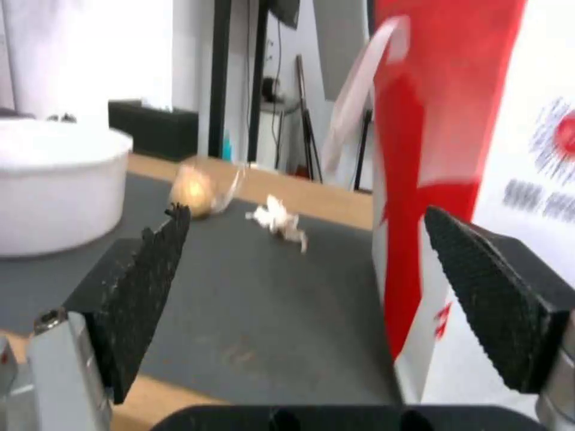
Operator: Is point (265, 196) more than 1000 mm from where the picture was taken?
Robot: No.
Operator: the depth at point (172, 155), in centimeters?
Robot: Roughly 78.1 cm.
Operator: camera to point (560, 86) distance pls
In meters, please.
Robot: Roughly 0.184 m.
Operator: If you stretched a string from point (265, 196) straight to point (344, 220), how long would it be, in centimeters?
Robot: Roughly 18.5 cm.
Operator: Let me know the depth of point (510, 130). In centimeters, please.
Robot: Roughly 19.3 cm.
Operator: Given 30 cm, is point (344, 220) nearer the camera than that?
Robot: No.
